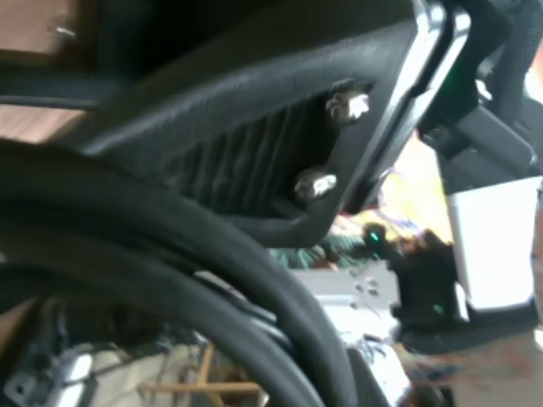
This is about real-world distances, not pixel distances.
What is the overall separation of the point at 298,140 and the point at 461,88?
128mm

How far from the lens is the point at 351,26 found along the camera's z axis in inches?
2.94

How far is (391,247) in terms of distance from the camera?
440 mm

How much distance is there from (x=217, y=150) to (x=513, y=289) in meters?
0.336

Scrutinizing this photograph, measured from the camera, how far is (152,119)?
6.4 cm

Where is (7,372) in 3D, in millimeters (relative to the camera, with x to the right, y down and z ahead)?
(-223, 145, 409)

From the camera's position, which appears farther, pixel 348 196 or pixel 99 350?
pixel 99 350

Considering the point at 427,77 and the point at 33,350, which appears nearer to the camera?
the point at 427,77

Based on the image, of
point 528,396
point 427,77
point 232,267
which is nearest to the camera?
point 232,267

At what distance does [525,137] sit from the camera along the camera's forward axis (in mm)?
197

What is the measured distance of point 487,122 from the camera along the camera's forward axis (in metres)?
0.185

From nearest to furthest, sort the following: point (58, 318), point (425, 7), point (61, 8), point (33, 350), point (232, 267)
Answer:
point (232, 267)
point (425, 7)
point (33, 350)
point (58, 318)
point (61, 8)

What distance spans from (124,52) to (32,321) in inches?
15.62

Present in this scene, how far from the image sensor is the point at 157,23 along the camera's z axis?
0.129m

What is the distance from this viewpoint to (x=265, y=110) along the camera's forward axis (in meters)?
0.074

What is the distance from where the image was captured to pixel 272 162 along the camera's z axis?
9.1 cm

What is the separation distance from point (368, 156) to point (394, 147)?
16mm

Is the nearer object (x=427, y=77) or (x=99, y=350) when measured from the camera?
(x=427, y=77)

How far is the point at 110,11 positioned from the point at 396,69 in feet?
0.246

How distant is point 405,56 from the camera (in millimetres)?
82

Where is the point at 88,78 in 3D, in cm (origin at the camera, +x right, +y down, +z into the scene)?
(-4.7, -3.2, 12.3)

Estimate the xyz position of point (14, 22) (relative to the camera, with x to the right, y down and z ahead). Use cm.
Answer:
(-24.5, -17.4, 46.6)

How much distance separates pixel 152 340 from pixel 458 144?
324 mm
